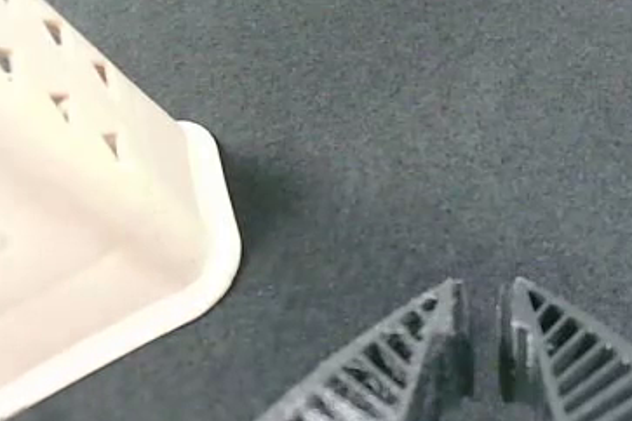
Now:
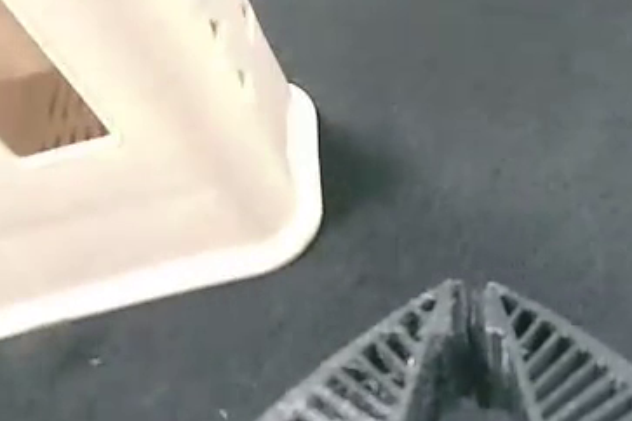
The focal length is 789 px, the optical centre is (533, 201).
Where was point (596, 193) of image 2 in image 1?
[499, 159]
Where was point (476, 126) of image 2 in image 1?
[372, 117]
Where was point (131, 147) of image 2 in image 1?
[13, 241]
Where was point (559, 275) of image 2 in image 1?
[478, 251]
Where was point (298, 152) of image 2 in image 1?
[204, 188]
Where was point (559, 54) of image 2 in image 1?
[440, 22]
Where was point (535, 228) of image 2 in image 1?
[447, 209]
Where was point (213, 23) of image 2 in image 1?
[60, 96]
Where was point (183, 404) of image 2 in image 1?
out of view
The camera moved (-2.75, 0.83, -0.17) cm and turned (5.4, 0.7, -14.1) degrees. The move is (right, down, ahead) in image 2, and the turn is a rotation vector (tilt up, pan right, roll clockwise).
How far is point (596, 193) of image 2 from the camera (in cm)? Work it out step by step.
Match in image 1: (499, 159)
Lens distortion: small
Without the rotation = (499, 159) rotated by (-5.4, -0.7, 14.1) degrees = (492, 224)
Parallax in x = 492 - 596 = -104 px
Pixels from centre = 492 - 533 = -41 px
Depth = (focal length × move right - pixels from centre × move ahead) / parallax = (789 × (-2.75) - (-41) × (-0.17)) / (-104) = (-2169.75 - 6.97) / (-104) = -2176.72 / (-104) = 20.9 cm
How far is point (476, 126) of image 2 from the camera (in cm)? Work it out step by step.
Match in image 1: (372, 117)
Lens distortion: small
Without the rotation = (372, 117) rotated by (-5.4, -0.7, 14.1) degrees = (379, 153)
Parallax in x = 379 - 476 = -97 px
Pixels from centre = 379 - 533 = -154 px
Depth = (focal length × move right - pixels from centre × move ahead) / parallax = (789 × (-2.75) - (-154) × (-0.17)) / (-97) = (-2169.75 - 26.18) / (-97) = -2195.93 / (-97) = 22.6 cm
